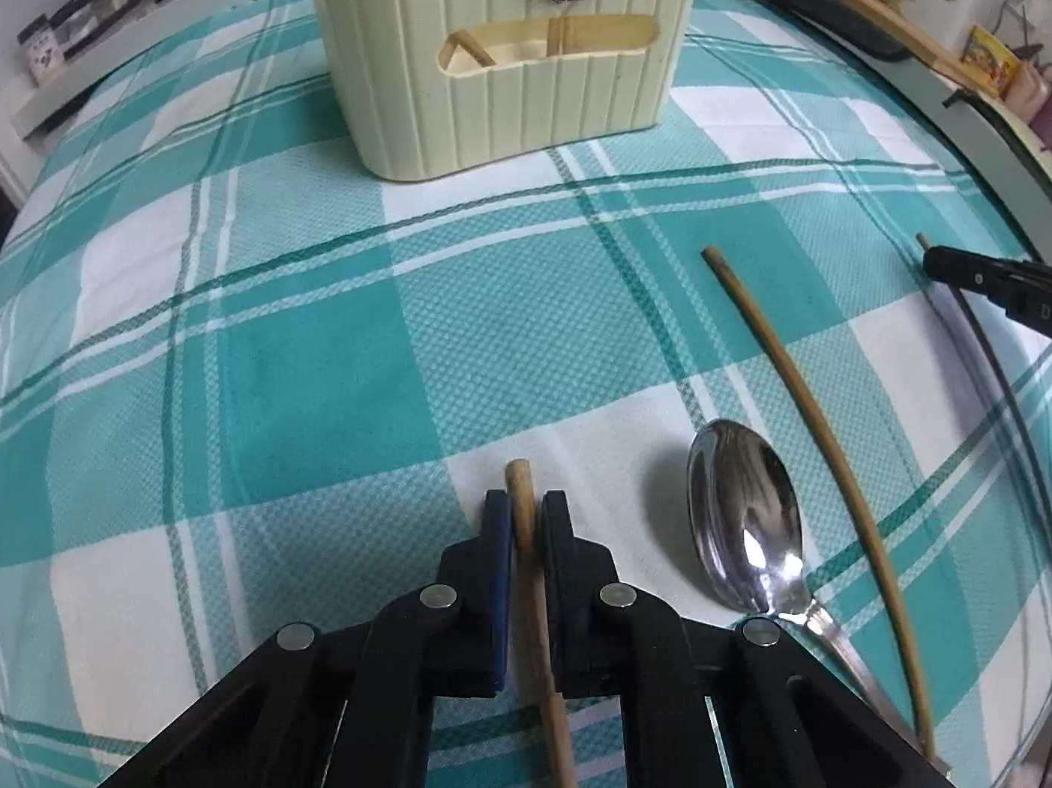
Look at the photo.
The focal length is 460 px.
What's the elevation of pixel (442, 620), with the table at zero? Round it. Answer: 4 cm.
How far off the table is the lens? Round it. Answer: 13 cm.
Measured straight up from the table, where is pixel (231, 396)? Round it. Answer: 0 cm.
